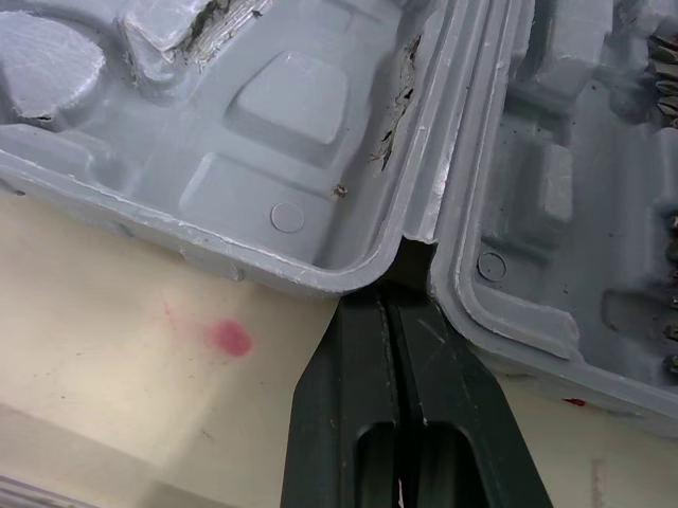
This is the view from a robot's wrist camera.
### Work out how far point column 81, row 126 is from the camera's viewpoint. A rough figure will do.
0.10 meters

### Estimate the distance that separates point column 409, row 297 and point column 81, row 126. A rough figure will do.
0.09 meters

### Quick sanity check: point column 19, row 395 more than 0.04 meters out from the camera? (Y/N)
Y

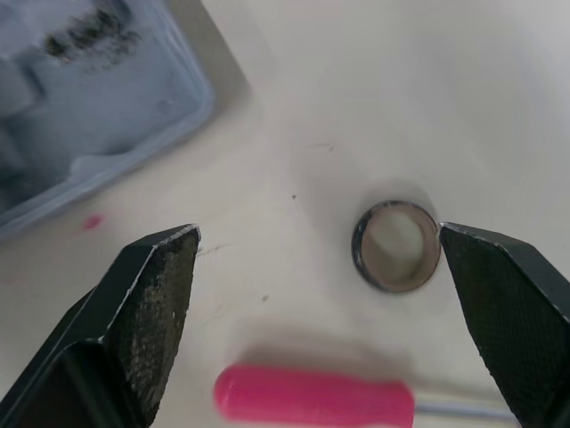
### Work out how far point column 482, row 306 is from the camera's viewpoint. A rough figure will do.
0.08 meters

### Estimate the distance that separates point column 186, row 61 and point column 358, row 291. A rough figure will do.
0.13 meters

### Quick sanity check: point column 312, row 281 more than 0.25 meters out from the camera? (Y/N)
N

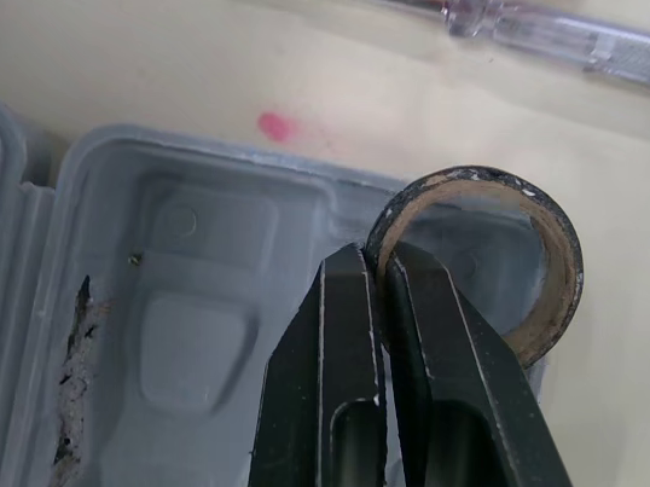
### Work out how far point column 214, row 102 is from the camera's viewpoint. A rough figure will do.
0.13 meters

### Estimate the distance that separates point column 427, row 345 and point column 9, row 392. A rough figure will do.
0.10 meters

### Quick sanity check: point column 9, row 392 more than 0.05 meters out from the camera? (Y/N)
Y

